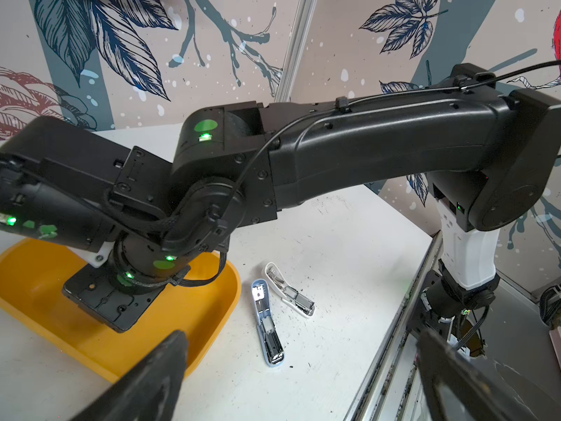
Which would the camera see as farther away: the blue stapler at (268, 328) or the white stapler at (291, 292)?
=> The white stapler.
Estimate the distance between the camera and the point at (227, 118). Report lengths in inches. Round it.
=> 7 in.
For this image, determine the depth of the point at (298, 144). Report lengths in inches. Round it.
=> 6 in.
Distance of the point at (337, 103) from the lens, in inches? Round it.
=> 6 in.
